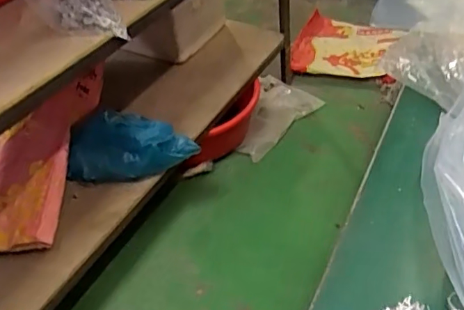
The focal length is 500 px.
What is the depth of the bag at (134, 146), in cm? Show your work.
Opposite edges: (69, 147), (200, 147)
Actual span ≈ 29.7 cm
Span in the image = 200 - 69 = 131 px
Distance from the camera = focal length × actual span / span in the image = 500 × 29.7 / 131 = 113.4 cm
